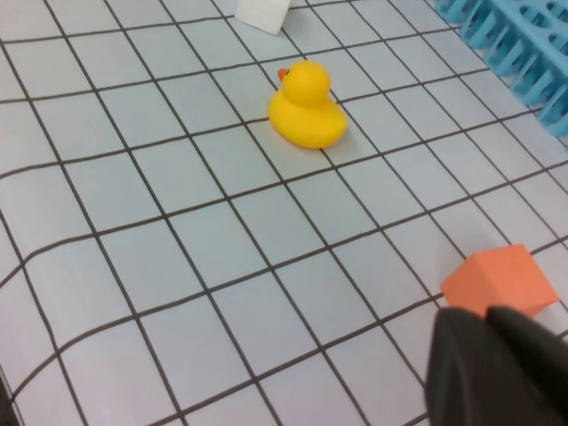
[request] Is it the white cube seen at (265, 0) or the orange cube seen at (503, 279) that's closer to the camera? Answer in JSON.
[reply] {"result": "orange cube"}
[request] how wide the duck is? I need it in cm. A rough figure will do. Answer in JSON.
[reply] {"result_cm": 4}
